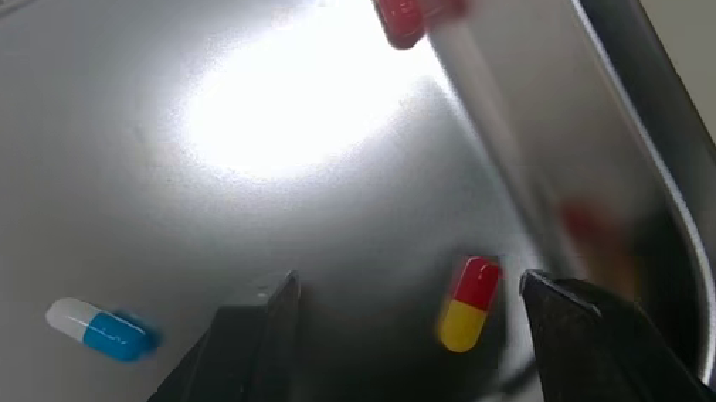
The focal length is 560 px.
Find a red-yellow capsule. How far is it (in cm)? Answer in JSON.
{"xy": [464, 317], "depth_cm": 11.4}
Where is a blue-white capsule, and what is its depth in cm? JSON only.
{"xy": [116, 339], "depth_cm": 11.3}
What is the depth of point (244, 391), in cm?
6.6
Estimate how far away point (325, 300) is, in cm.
11.6
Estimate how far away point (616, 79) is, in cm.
9.6
